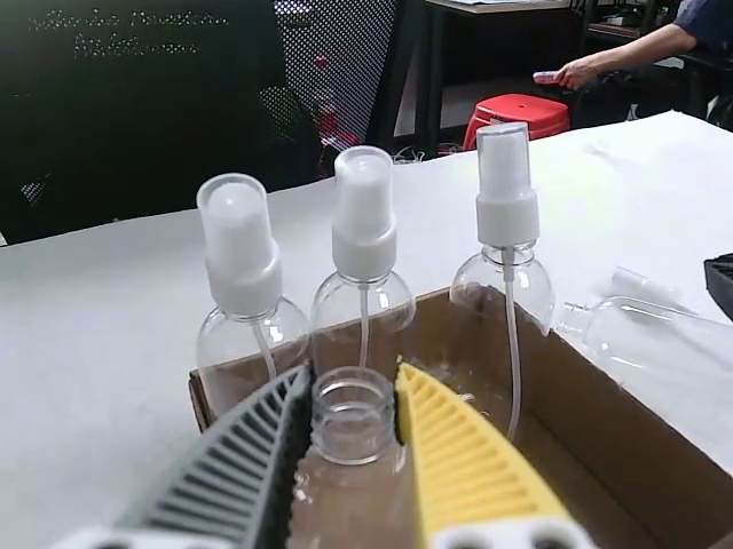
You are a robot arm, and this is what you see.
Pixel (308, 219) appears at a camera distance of 460 mm.
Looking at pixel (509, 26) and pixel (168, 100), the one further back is pixel (509, 26).
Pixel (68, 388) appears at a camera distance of 304 mm.
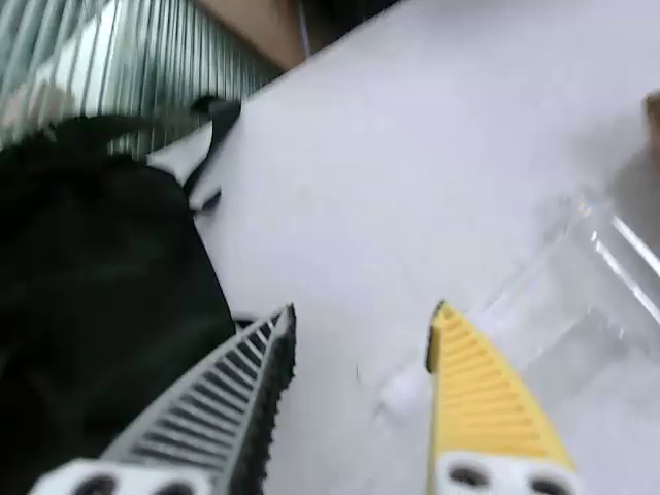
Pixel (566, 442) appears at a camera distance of 264 mm.
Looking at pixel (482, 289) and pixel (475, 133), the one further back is pixel (475, 133).
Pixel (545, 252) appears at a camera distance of 310 mm.
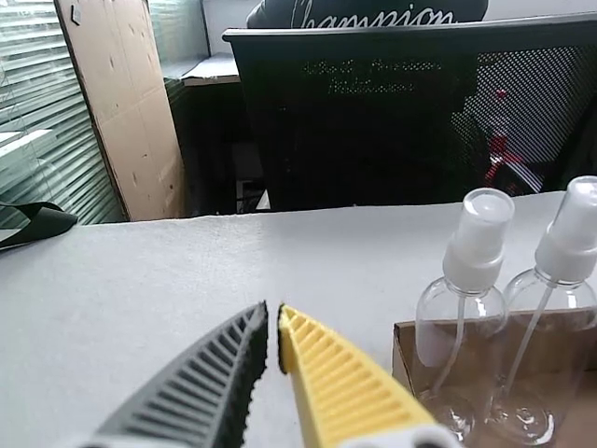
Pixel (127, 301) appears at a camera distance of 418 mm.
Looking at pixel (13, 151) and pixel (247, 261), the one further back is pixel (13, 151).
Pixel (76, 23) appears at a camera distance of 1176 mm.
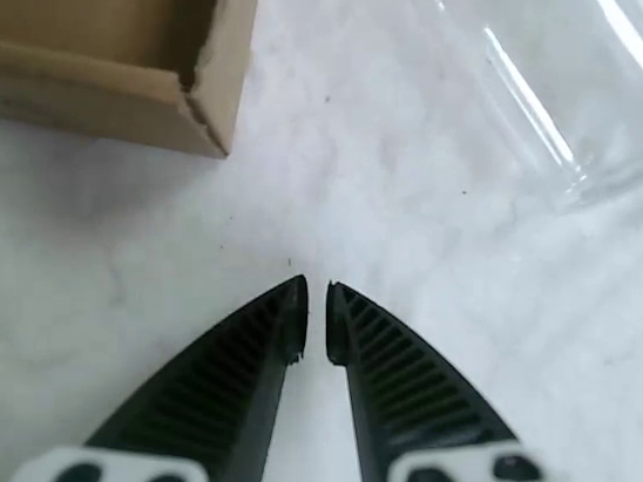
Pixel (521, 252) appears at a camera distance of 181 mm.
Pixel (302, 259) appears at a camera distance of 175 mm.
